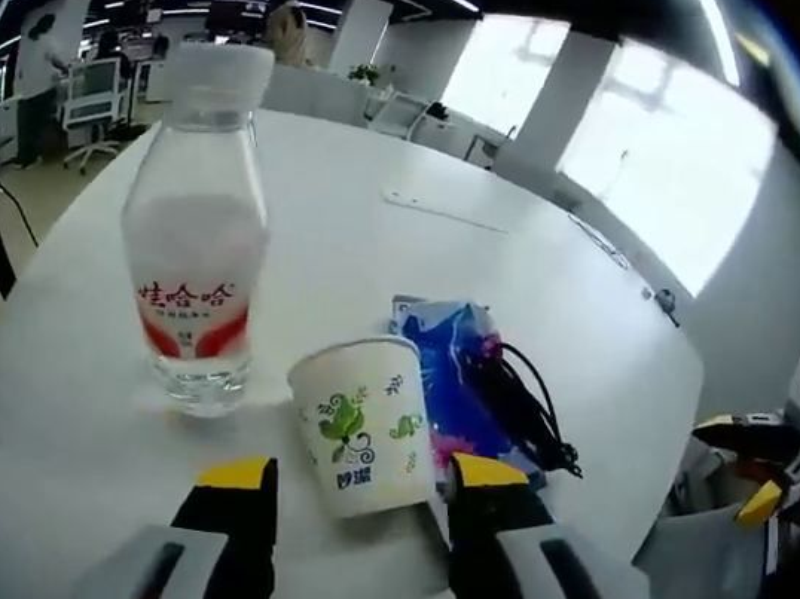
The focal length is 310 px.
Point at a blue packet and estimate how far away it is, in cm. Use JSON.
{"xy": [451, 370], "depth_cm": 20.7}
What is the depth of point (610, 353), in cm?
40.6
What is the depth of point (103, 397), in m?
0.139
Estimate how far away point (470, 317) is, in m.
0.234
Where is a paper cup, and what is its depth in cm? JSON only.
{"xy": [360, 425], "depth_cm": 13.0}
